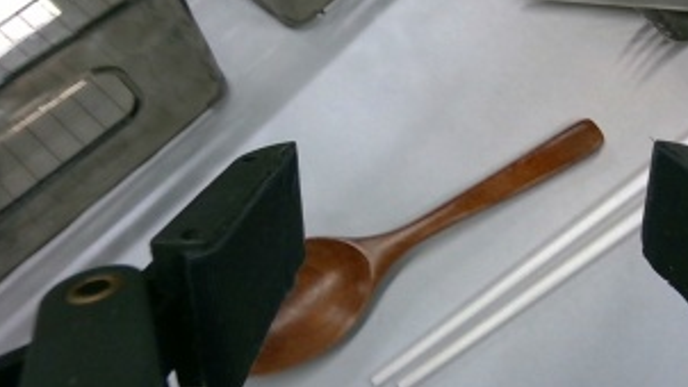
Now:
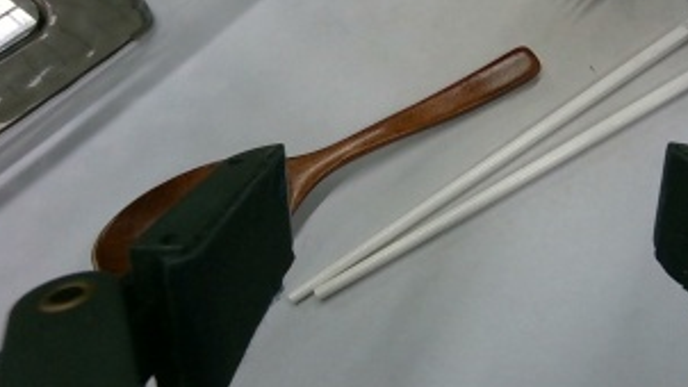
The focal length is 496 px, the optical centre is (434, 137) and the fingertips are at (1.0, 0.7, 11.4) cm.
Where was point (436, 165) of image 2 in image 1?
[505, 241]
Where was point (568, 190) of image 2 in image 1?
[629, 266]
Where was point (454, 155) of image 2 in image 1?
[522, 231]
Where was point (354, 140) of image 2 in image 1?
[427, 218]
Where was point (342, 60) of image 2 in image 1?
[410, 130]
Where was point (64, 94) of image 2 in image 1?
[149, 163]
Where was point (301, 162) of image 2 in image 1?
[379, 241]
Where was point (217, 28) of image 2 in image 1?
[288, 94]
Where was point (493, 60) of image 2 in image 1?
[557, 132]
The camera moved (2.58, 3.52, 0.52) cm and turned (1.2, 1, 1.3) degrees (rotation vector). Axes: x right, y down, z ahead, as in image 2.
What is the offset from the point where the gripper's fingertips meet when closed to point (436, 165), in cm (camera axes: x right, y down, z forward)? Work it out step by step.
In image 1: (505, 241)
Lens distortion: small
With the camera's turn undone = (505, 241) rotated by (-1.2, -1, -1.3) degrees = (499, 250)
Disparity in y = 250 - 165 = 85 px
Pixels from centre = 250 - 137 = 113 px
Depth = (focal length * move down - pixels from centre * move ahead) / disparity = (496 * 3.52 - 113 * 0.52) / 85 = (1745.92 - 58.76) / 85 = 1687.16 / 85 = 19.8 cm
Right of the camera = (x - centre x) * depth / focal length = (436 - 434) * 19.8 / 496 = 0.1 cm
Down from the camera = (y - centre y) * depth / focal length = (165 - 137) * 19.8 / 496 = 1.1 cm
From the fingertips = (right, down, depth) - fingertips = (0.1, 1.1, 19.8) - (1.0, 0.7, 11.4) = (-0.9, 0.4, 8.4) cm
Between the fingers? no
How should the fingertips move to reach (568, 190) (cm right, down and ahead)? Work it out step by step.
In image 1: (629, 266)
Lens distortion: small
With the camera's turn undone = (629, 266) rotated by (-1.2, -1, -1.3) degrees = (623, 272)
Disparity in y = 272 - 190 = 82 px
Pixels from centre = 272 - 137 = 135 px
Depth = (focal length * move down - pixels from centre * move ahead) / disparity = (496 * 3.52 - 135 * 0.52) / 82 = (1745.92 - 70.2) / 82 = 1675.72 / 82 = 20.4 cm
Right of the camera = (x - centre x) * depth / focal length = (568 - 434) * 20.4 / 496 = 5.5 cm
Down from the camera = (y - centre y) * depth / focal length = (190 - 137) * 20.4 / 496 = 2.2 cm
From the fingertips = (right, down, depth) - fingertips = (5.5, 2.2, 20.4) - (1.0, 0.7, 11.4) = (4.5, 1.5, 9.0) cm
Between the fingers? no
